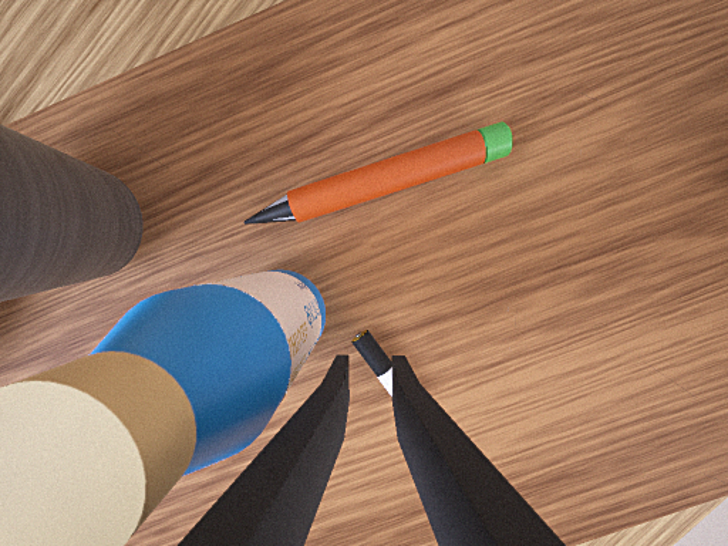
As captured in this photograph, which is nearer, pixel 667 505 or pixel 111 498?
pixel 111 498

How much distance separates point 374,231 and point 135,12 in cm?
16.4

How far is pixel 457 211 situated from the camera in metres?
0.16

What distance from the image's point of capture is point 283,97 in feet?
0.51

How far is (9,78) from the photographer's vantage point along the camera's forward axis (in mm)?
160

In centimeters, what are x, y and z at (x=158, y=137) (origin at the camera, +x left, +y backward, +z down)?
(10.5, -15.8, -6.9)

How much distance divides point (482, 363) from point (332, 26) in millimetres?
186

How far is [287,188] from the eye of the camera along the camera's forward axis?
0.517 feet

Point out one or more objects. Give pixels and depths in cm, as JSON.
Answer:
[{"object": "bottle", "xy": [150, 407], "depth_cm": 4.9}, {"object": "battery", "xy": [374, 357], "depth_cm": 15.2}, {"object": "marker", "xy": [390, 175], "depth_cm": 14.1}]

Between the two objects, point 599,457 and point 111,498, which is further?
point 599,457

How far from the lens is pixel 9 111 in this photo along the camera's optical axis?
162mm

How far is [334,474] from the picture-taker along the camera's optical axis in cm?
16.8

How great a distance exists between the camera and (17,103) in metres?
0.16

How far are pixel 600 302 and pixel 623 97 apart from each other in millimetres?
101

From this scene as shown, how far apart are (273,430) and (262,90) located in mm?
177

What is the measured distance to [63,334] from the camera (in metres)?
0.17

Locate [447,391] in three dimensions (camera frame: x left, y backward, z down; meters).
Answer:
(-0.044, -0.163, 0.063)
